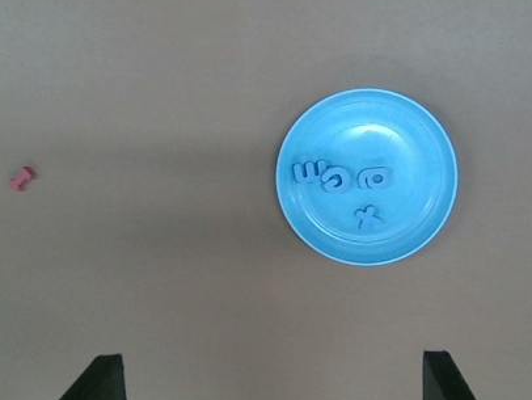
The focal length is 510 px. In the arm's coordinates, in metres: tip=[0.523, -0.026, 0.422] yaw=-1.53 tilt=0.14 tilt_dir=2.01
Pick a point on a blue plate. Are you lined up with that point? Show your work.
Blue plate: pixel (366, 175)
Spot straight below the gripper: (339, 166)
Error right in the picture ~ 0.030 m
Error up in the picture ~ -0.010 m
Picture right, in the arm's axes = (cos(yaw), sin(yaw)) = (cos(-1.53), sin(-1.53)) = (0.041, -0.999)
Picture up, in the arm's axes = (-sin(yaw), cos(yaw)) = (0.999, 0.041)
Move = error right * picture right + error up * picture up = 0.030 * (0.041, -0.999) + (-0.010) * (0.999, 0.041) = (-0.009, -0.030) m
Target = tip + move = (0.523, -0.026) + (-0.009, -0.030) = (0.514, -0.056) m
Distance to move = sqrt((-0.009)**2 + (-0.030)**2) = 0.031 m
Lined up (within 0.02 m)? 0.031 >= 0.02, so no
